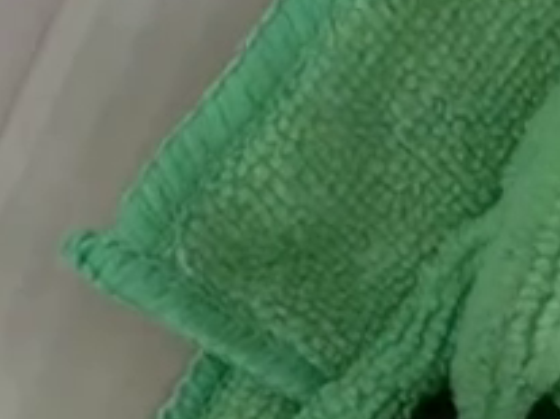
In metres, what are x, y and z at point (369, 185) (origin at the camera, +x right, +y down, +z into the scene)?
(0.010, -0.003, 0.095)

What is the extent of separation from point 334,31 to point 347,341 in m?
0.033

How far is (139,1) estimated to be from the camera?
0.297 ft

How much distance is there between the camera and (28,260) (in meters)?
0.094

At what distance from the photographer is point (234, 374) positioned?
97 millimetres

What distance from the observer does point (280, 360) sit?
0.096 meters

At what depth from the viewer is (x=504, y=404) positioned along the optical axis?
88mm

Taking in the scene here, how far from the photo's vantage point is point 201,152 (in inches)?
3.66

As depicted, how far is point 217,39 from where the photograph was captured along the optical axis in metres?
0.091

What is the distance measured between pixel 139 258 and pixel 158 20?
0.079ft

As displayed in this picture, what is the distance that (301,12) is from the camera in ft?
0.301

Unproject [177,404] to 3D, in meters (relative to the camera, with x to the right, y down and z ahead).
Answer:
(-0.011, 0.022, 0.098)

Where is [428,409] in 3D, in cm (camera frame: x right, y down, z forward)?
(1.6, 2.2, 9.4)

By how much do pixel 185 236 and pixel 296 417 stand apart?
24 millimetres

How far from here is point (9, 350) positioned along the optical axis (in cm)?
9.5
